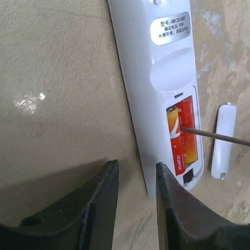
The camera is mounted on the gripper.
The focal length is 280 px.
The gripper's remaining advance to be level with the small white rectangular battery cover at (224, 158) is 5 centimeters.
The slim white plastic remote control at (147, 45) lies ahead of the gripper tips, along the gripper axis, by 3 centimeters.
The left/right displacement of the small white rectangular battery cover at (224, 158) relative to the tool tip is 7 centimeters to the right.
